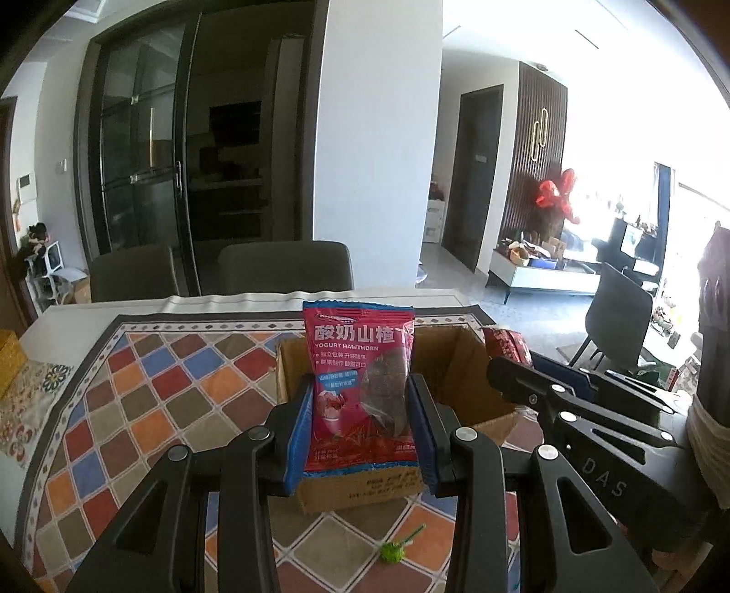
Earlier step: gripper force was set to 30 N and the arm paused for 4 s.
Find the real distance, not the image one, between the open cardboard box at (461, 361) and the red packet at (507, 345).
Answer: roughly 21.0 centimeters
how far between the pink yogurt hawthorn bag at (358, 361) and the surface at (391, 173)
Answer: roughly 136.7 centimeters
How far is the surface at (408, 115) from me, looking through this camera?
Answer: roughly 112.6 centimeters
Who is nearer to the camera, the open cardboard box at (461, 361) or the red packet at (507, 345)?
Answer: the red packet
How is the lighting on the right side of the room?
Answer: Very bright and overexposed
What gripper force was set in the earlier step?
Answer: 30 N
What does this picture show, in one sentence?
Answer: A gripper holds a pink snack packet in front of an open cardboard box on a table with a colourful diamond pattern, with another black gripper at the right.
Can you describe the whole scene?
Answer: In an indoor room, a black gripper holds a pink packet over a table with a multicoloured diamond pattern, where an open cardboard box sits. Another black gripper reaches in from the right with a reddish wrapped item at its tip. Behind the table are dark chairs, a tall dark-framed glass door, white walls and a bright area on the right.
